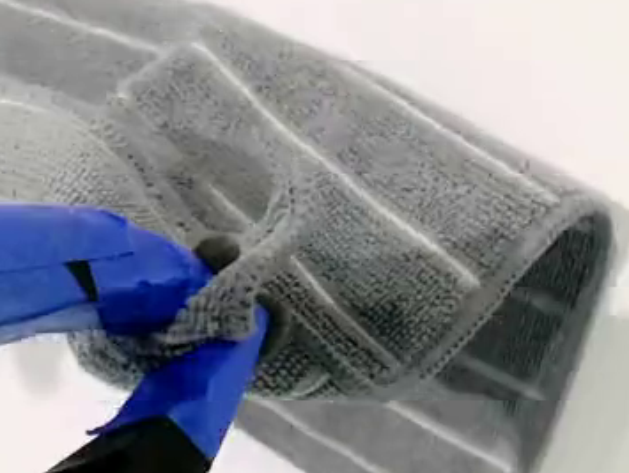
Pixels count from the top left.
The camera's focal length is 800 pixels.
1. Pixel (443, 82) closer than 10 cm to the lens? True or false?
false
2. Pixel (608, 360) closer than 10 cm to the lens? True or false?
false
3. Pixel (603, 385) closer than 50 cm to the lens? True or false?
true
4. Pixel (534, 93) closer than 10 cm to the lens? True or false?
false
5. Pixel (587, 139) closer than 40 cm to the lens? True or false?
true
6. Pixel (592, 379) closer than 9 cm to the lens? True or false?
false
